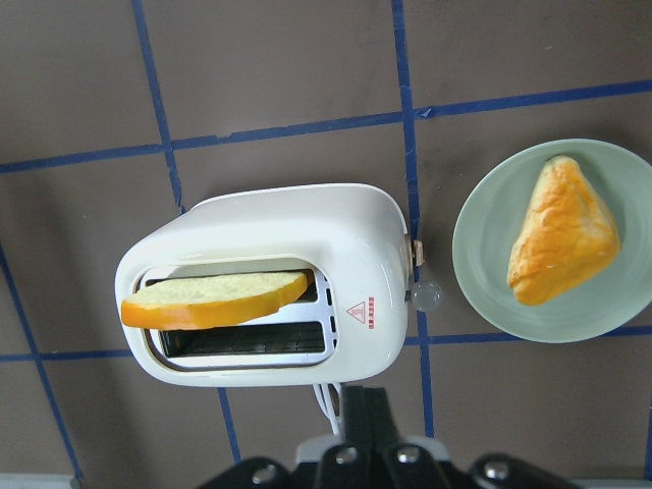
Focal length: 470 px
[request] From the camera, how far is the spot at (266, 108)?
[reply] approximately 46.0 cm
[request] By how much does the camera's distance to the spot at (22, 58) exceed its distance to the spot at (262, 214)?
[reply] approximately 10.4 cm
[request] Report the depth value at the spot at (132, 96).
[reply] approximately 47.5 cm
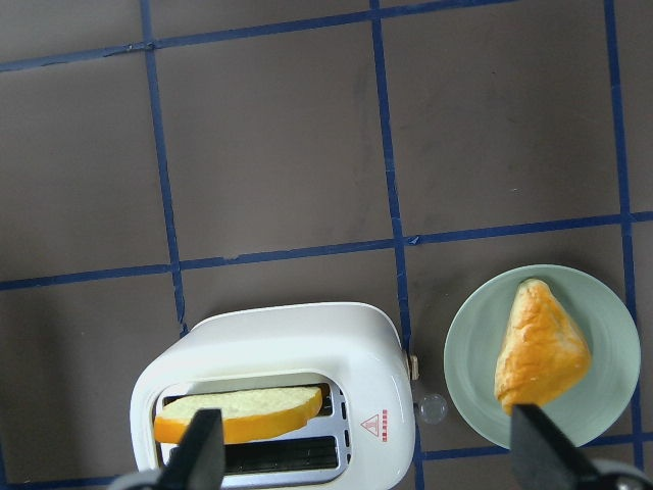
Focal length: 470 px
[request] From the camera, how far is the spot at (371, 381)?
[reply] approximately 35.3 cm
[request] Report the depth value at the spot at (219, 170).
[reply] approximately 51.0 cm
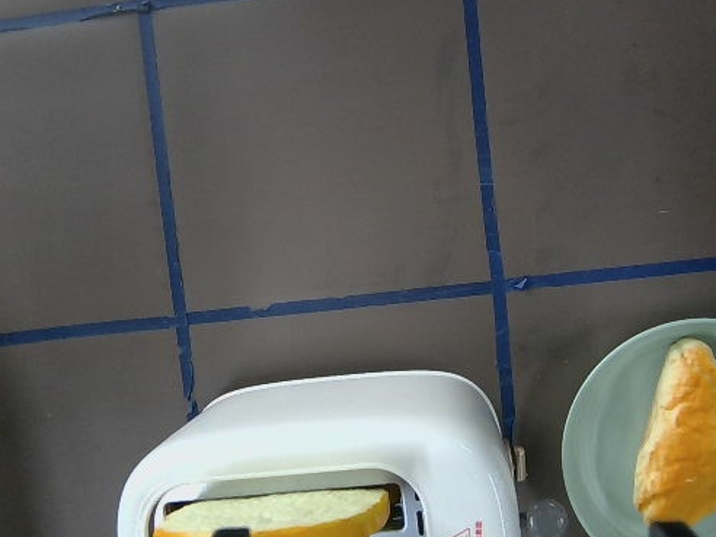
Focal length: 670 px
[request] From the camera, how far is the spot at (122, 331)?
[reply] approximately 53.8 cm
[request] Report the depth value at the spot at (64, 88).
[reply] approximately 53.3 cm
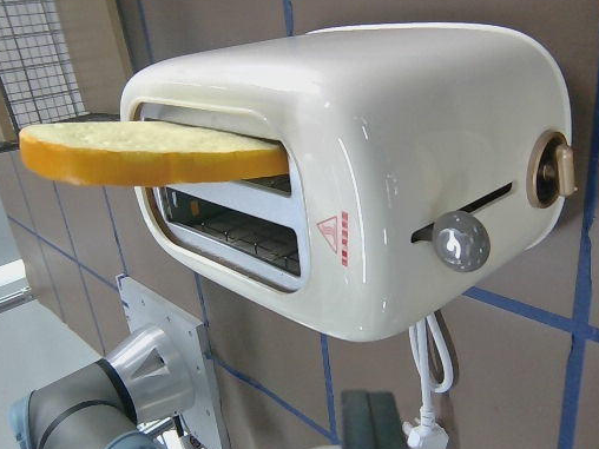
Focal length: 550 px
[request] From the camera, how far is the spot at (254, 59)?
[reply] approximately 25.7 cm
[request] Report the depth value at the spot at (514, 266).
[reply] approximately 35.3 cm
